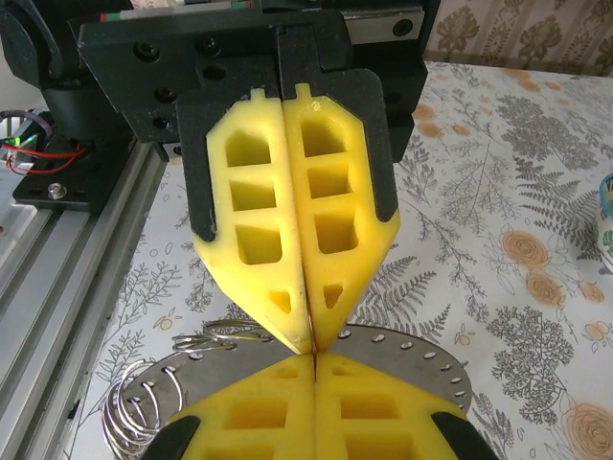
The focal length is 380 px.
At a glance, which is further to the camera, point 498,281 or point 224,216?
point 498,281

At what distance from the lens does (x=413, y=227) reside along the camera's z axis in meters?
0.325

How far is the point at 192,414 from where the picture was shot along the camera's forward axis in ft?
0.211

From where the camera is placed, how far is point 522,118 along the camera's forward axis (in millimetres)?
468

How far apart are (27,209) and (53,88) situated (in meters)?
0.098

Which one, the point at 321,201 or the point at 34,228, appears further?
the point at 34,228

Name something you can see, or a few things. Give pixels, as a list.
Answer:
- keyring (413, 368)

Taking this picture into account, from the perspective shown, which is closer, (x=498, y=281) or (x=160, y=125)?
(x=160, y=125)

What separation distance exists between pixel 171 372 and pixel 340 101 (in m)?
0.099

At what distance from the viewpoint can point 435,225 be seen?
1.079 ft

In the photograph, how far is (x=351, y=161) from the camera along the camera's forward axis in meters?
0.092

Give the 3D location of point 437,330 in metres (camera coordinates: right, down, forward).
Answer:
(0.090, 0.070, 0.261)

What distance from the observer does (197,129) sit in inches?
3.60

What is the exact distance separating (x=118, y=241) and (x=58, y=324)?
7.4 cm

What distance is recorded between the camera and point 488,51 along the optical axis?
625 mm

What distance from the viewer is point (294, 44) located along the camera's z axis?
0.096 meters

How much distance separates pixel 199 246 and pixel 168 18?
2.37 inches

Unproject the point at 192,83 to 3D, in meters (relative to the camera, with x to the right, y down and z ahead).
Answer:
(-0.034, -0.042, 0.107)
